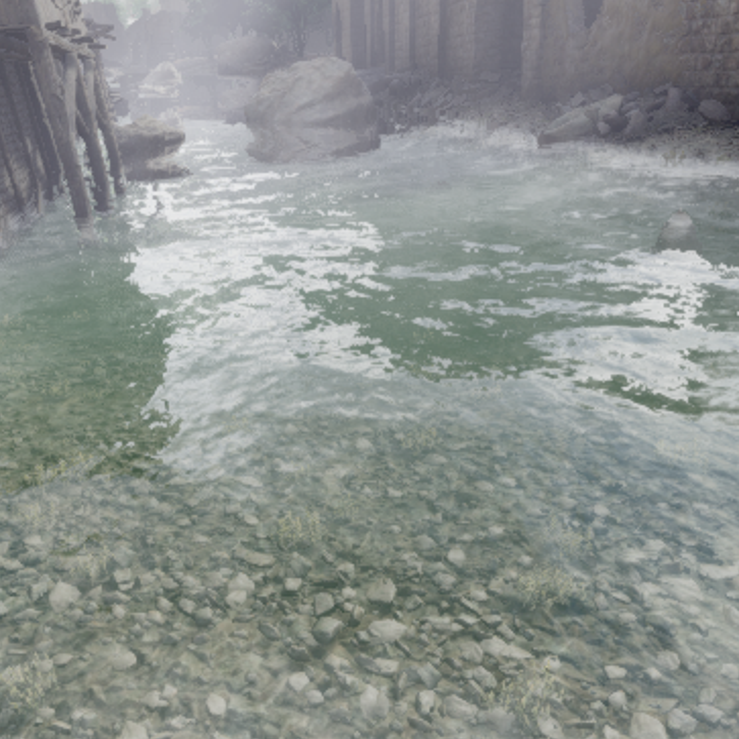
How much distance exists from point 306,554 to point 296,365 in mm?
4043

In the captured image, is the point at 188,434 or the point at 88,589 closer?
the point at 88,589

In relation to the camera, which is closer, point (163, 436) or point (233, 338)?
point (163, 436)

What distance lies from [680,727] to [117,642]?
354cm

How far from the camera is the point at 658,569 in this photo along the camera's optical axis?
201 inches

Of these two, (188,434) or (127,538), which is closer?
(127,538)

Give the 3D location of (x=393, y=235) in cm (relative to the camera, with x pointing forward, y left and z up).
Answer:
(1564, -43, 301)

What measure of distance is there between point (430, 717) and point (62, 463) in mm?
4351

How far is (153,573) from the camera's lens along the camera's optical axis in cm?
485

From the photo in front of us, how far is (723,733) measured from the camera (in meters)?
3.81

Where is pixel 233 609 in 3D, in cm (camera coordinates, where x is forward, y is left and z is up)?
(454, 101, -177)

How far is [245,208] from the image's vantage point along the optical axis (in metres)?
19.8

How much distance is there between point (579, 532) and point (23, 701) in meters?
4.24

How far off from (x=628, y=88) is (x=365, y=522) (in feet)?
73.1

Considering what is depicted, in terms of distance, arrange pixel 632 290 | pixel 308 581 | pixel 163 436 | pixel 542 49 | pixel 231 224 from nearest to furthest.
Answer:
pixel 308 581, pixel 163 436, pixel 632 290, pixel 231 224, pixel 542 49

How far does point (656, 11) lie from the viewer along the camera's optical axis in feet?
71.9

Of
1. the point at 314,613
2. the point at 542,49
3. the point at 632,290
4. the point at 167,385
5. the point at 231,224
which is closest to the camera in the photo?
the point at 314,613

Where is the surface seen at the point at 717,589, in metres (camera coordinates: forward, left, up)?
(4.92, -2.43, -1.59)

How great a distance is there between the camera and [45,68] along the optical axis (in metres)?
14.8

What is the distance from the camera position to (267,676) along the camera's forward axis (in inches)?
158

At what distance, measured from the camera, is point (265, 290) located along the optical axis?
12.1 metres

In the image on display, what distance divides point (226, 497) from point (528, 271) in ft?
27.0

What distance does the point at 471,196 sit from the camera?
61.7 feet
